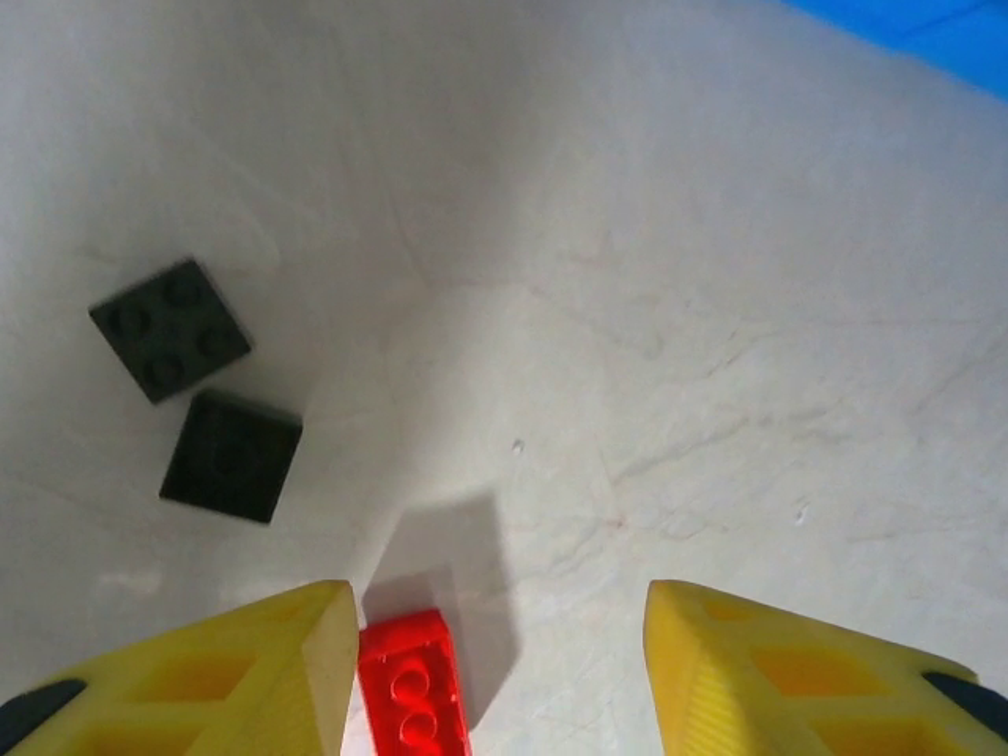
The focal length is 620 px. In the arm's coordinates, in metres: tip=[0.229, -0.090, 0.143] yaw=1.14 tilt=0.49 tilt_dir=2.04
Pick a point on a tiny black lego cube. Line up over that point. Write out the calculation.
Tiny black lego cube: pixel (237, 448)
Spot straight below the gripper: (381, 455)
Offset right in the picture ≈ -0.045 m
Offset up in the picture ≈ 0.009 m
Picture right, in the arm's axes = (cos(yaw), sin(yaw)) = (cos(1.14), sin(1.14)) = (0.418, 0.909)
Picture up, in the arm's axes = (-sin(yaw), cos(yaw)) = (-0.909, 0.418)
Move = offset right × picture right + offset up × picture up = -0.045 × (0.418, 0.909) + 0.009 × (-0.909, 0.418) = (-0.027, -0.037) m
Target = tip + move = (0.229, -0.090) + (-0.027, -0.037) = (0.202, -0.127) m
Distance to move = √((-0.027)² + (-0.037)²) = 0.046 m
Lined up before the move (within 0.02 m)? 0.046 ≥ 0.02, so no
